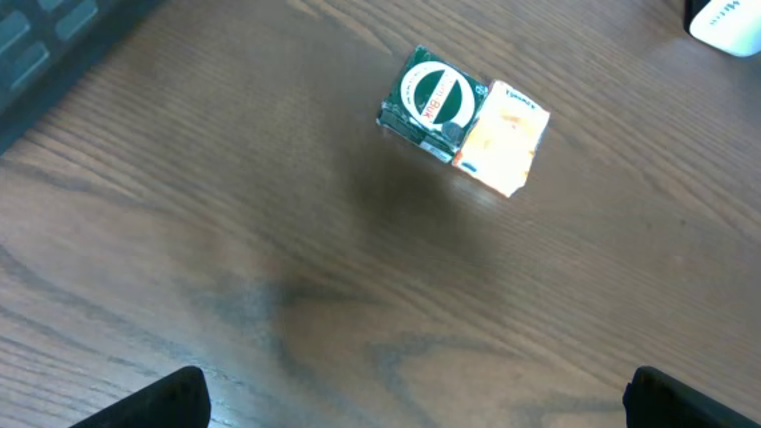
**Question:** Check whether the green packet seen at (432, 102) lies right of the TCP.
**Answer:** yes

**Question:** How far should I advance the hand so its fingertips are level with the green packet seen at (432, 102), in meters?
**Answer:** It's 0.248 m.

